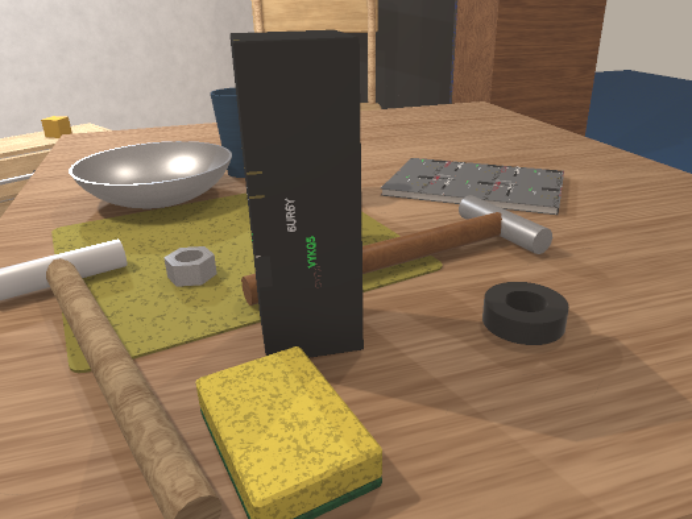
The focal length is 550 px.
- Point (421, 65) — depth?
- 2088 millimetres
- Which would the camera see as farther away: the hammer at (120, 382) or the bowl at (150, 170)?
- the bowl
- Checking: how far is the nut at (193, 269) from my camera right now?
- 488 millimetres
